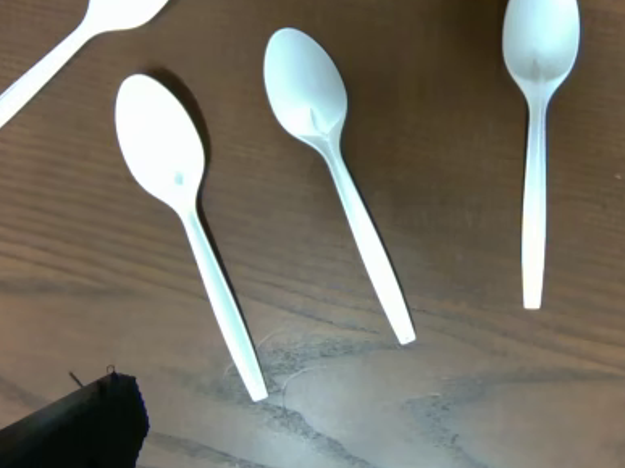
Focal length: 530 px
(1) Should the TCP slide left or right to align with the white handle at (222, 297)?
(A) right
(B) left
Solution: B
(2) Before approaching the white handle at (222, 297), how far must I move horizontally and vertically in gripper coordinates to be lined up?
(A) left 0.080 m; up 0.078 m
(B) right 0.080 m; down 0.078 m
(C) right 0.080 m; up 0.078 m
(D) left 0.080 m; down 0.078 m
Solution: D
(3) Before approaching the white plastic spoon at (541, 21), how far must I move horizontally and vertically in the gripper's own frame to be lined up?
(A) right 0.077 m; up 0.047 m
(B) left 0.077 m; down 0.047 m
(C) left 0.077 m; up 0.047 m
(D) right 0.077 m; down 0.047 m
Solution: A
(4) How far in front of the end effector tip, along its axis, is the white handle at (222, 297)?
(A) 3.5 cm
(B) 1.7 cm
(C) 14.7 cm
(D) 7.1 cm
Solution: C
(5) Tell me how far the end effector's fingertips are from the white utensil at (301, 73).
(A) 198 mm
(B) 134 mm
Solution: A
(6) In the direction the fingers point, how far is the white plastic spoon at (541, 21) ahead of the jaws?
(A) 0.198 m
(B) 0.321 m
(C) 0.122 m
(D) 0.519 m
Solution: A
